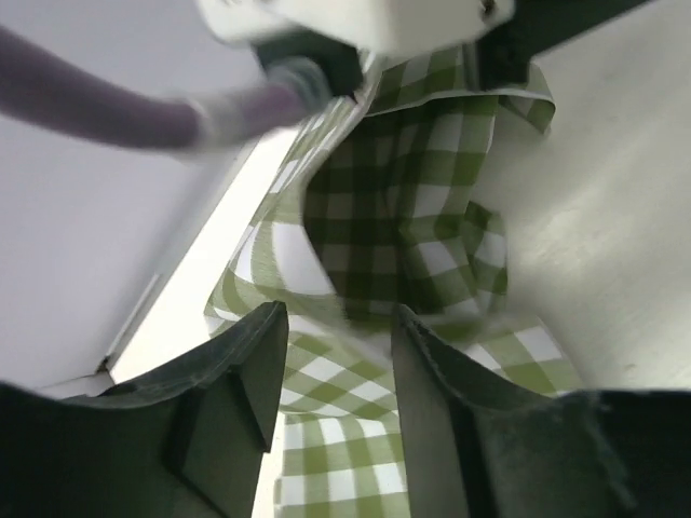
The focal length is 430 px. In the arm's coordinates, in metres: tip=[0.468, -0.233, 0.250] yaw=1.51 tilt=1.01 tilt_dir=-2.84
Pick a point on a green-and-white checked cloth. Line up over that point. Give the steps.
Green-and-white checked cloth: at (368, 223)
Going straight down, the gripper lands at: (475, 291)
Offset right in the image ≈ -0.102 m
Offset up in the image ≈ 0.058 m
Image right, in the arm's axes = (cos(yaw), sin(yaw)) = (cos(1.51), sin(1.51)) = (0.061, 0.998)
Image up, in the arm's axes = (-sin(yaw), cos(yaw)) = (-0.998, 0.061)
Move = offset right × image right + offset up × image up = -0.102 × (0.061, 0.998) + 0.058 × (-0.998, 0.061) = (-0.064, -0.098) m
Target = tip + move = (0.468, -0.233) + (-0.064, -0.098) = (0.404, -0.331) m
Distance to move = √((-0.064)² + (-0.098)²) = 0.117 m
Lined up to begin with (within 0.02 m)? 0.117 ≥ 0.02, so no
